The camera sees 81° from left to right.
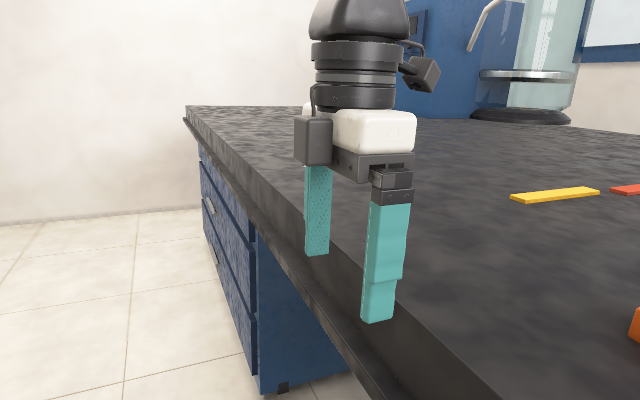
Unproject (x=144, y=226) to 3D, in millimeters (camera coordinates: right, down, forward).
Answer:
(-1231, 186, 2639)

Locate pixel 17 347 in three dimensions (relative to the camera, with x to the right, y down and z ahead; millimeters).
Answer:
(-1163, 567, 1446)

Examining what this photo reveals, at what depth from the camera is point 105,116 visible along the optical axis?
2.605 meters

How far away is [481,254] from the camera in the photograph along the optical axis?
1.311ft

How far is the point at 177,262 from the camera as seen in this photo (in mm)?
2150

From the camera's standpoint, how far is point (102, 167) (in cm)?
268.9

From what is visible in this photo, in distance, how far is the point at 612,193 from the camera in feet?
2.160

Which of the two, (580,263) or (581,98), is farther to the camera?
(581,98)

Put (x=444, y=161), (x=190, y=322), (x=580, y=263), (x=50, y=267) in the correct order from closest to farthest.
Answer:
(x=580, y=263)
(x=444, y=161)
(x=190, y=322)
(x=50, y=267)

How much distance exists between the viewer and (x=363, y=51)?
255 millimetres

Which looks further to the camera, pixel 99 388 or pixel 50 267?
pixel 50 267

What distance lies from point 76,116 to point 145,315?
1635 mm

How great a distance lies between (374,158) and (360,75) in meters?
0.060

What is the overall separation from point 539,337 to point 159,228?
267.0 cm

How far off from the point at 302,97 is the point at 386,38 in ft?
9.675

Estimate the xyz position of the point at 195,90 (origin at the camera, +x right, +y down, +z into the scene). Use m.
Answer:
(-0.920, -0.809, 2.780)

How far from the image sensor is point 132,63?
257.6cm

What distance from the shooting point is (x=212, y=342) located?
1.514 metres

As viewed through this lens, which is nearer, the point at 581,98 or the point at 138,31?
the point at 138,31

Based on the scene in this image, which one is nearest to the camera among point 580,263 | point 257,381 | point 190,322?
point 580,263

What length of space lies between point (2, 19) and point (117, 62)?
24.59 inches

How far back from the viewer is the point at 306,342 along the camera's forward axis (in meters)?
1.253

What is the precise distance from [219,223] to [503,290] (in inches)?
57.48
